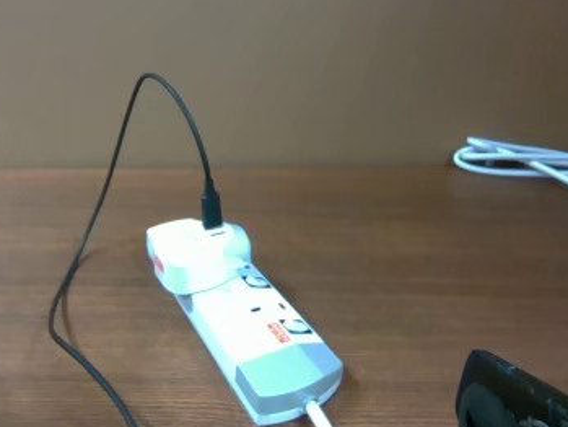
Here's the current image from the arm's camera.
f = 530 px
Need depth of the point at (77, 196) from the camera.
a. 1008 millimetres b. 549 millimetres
b.
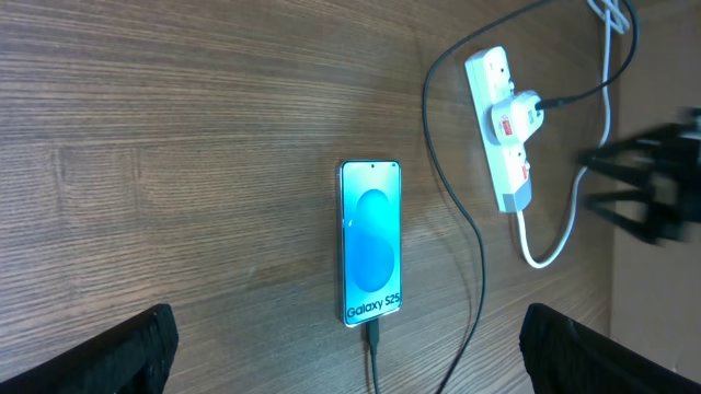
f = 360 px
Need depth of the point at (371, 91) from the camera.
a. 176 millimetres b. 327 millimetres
b.
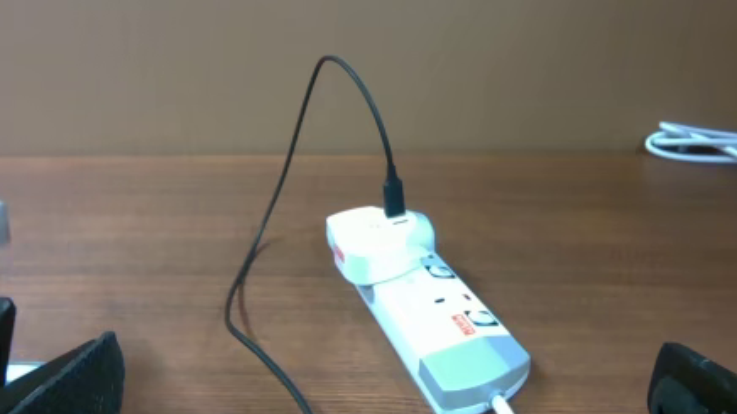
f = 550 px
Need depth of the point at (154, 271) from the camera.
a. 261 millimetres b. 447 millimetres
b.
